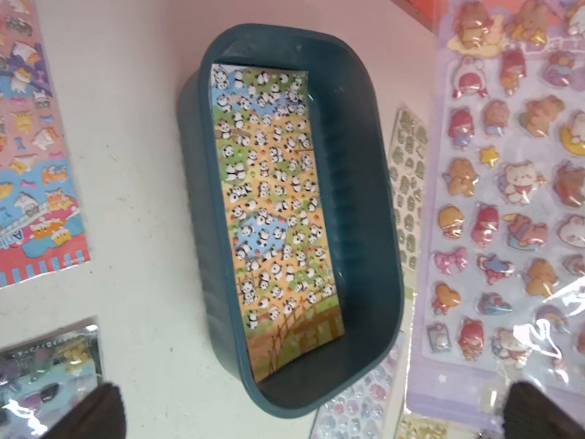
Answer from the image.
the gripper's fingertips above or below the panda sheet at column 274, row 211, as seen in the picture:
below
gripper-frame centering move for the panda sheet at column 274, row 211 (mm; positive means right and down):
-30, 87
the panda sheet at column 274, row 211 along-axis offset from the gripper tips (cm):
22.9
